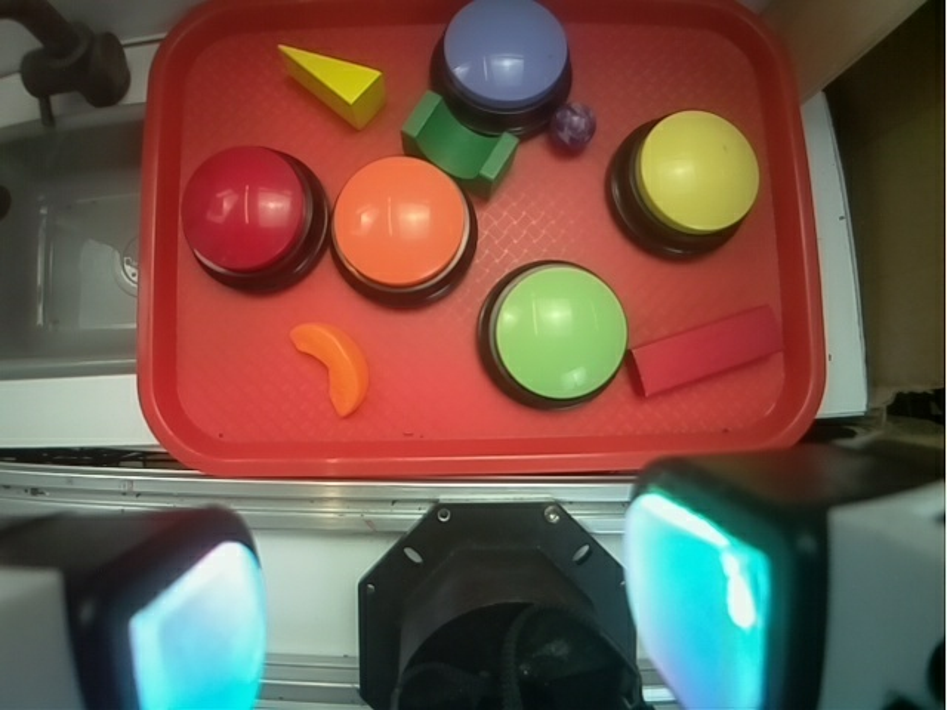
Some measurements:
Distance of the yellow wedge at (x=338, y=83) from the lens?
~264 millimeters

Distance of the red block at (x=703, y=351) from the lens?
~283 millimeters

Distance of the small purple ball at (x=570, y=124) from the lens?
~272 millimeters

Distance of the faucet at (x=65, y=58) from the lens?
~268 millimeters

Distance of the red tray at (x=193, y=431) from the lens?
~280 millimeters

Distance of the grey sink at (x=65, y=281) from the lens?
~305 millimeters

